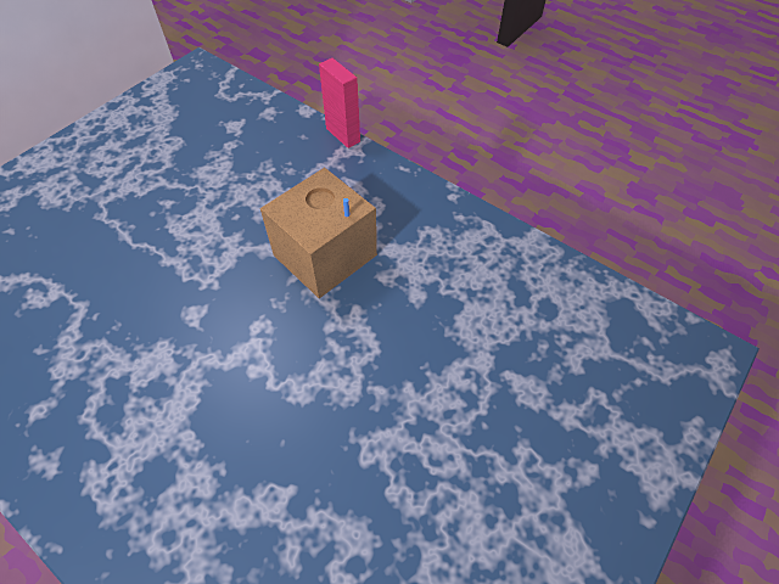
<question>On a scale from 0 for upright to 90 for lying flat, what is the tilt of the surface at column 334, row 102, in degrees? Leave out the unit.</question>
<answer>0</answer>
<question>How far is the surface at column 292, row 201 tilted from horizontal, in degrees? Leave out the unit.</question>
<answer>0</answer>
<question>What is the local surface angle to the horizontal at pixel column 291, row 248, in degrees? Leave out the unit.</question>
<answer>90</answer>
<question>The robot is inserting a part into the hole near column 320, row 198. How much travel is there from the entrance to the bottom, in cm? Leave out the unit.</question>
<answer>0.5</answer>
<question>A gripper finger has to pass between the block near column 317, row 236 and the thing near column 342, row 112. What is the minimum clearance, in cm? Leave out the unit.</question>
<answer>11.3</answer>
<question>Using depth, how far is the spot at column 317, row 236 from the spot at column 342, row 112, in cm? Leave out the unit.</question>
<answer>21.0</answer>
